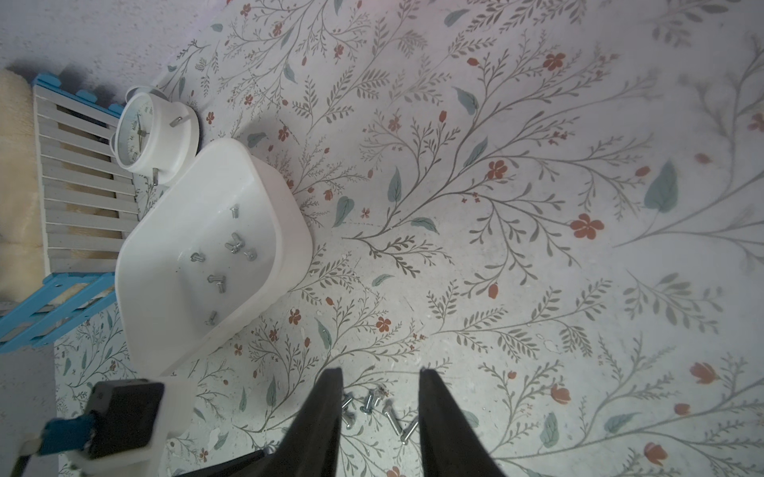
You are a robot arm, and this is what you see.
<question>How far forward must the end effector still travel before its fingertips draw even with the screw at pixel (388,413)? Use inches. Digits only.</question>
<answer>3</answer>
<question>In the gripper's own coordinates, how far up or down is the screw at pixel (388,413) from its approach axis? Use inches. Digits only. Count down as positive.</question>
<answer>6</answer>
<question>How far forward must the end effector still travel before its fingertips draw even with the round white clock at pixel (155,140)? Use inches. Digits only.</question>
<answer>11</answer>
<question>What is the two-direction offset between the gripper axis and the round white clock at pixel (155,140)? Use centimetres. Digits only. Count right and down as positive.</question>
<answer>[-29, -4]</answer>
